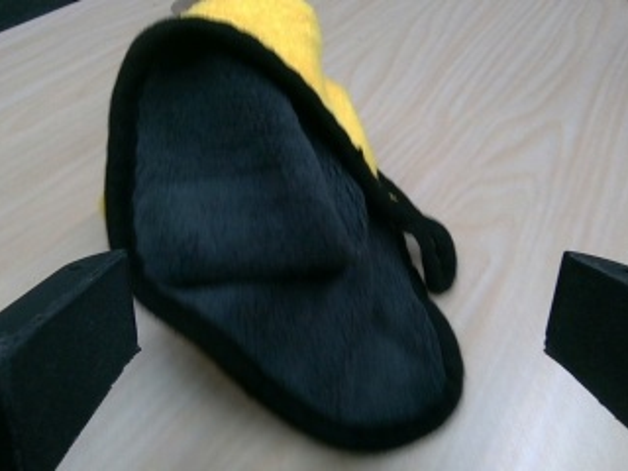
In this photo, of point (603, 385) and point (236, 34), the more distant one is point (236, 34).
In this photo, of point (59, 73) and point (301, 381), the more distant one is point (59, 73).
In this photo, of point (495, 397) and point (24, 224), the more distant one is point (24, 224).
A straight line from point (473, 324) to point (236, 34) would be 0.146 metres long.
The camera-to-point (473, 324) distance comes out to 0.184 metres.
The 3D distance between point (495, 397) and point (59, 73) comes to 0.323 metres.
